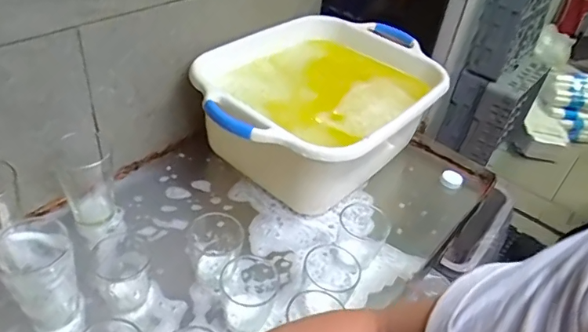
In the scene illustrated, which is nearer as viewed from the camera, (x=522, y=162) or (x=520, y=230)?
(x=520, y=230)

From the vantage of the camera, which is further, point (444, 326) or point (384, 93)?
point (384, 93)

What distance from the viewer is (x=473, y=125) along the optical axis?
7.392ft

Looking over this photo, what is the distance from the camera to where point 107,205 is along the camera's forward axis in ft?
2.495

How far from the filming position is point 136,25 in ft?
2.420

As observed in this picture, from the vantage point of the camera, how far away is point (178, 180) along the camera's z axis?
34.18 inches

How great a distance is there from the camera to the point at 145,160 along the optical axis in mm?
902

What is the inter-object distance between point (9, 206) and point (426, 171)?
74.1 centimetres

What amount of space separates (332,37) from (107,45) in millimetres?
520

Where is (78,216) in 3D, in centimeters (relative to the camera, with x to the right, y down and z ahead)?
(-34.3, 8.0, 74.7)

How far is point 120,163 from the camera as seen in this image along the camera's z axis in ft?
2.699

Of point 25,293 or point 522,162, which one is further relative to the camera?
point 522,162

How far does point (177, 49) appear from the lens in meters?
0.825

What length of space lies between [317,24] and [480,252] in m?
0.679

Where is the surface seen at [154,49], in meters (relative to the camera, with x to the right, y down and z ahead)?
(-0.236, -0.196, 0.787)

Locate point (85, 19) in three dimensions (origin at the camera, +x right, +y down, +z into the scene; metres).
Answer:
(-0.297, -0.209, 0.663)

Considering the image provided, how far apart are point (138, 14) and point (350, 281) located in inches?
20.95

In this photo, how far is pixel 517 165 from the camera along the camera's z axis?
238.9 centimetres

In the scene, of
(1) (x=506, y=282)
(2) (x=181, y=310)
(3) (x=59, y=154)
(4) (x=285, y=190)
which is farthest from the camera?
(4) (x=285, y=190)

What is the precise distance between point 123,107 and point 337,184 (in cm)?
39.7

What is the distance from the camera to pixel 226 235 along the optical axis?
0.725 m

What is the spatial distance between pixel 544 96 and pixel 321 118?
6.735ft

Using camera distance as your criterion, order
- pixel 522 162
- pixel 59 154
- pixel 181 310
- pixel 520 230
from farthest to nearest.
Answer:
pixel 522 162, pixel 520 230, pixel 59 154, pixel 181 310
